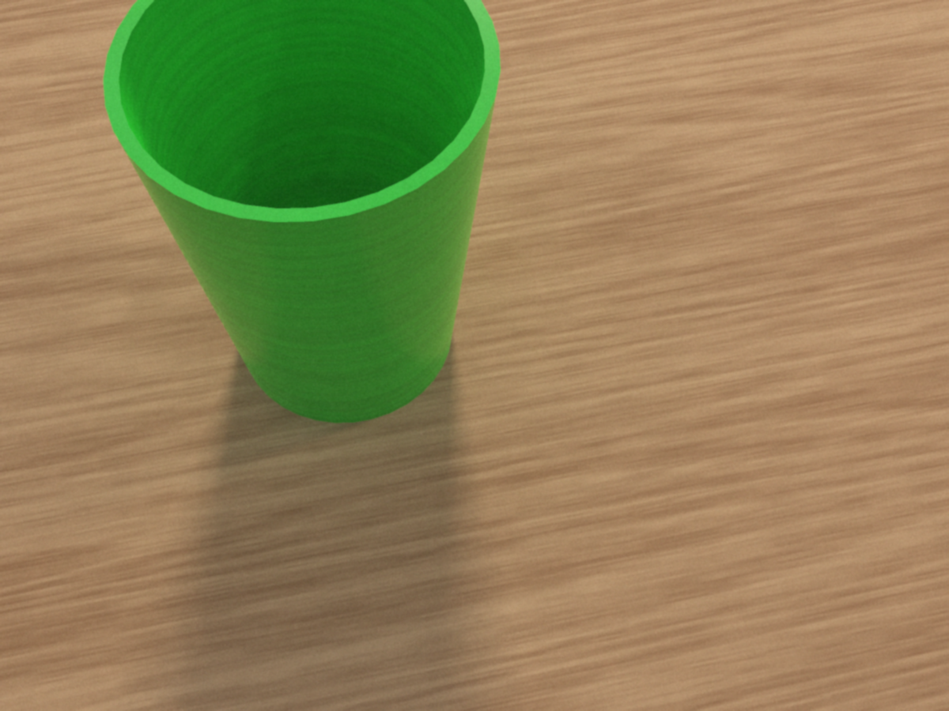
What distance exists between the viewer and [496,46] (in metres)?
0.262

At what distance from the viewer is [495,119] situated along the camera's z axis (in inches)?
14.96

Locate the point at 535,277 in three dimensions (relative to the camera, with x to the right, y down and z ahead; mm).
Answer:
(16, -20, 352)

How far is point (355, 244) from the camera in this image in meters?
0.252

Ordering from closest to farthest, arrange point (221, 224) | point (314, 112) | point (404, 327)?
point (221, 224) → point (404, 327) → point (314, 112)

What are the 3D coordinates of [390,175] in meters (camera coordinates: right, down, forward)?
(-0.021, -0.044, 0.329)

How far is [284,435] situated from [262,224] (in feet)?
0.318

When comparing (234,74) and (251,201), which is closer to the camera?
(234,74)

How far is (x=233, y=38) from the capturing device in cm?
29.2

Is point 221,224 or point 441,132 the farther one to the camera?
point 441,132

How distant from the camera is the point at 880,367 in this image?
33.7cm

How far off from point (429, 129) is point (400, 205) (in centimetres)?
6.6

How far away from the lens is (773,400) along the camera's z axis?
33.3 cm

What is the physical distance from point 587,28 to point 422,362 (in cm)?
13.5

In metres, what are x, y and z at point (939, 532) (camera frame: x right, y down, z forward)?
(0.108, 0.041, 0.315)

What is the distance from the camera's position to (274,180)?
0.327 metres

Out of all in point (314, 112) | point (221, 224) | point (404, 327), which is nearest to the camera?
point (221, 224)

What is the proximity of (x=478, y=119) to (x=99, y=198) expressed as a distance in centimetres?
15.3

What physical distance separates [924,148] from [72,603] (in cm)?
25.3

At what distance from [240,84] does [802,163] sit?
0.522 feet

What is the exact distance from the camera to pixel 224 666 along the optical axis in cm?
29.9

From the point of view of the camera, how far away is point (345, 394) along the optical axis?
1.031ft
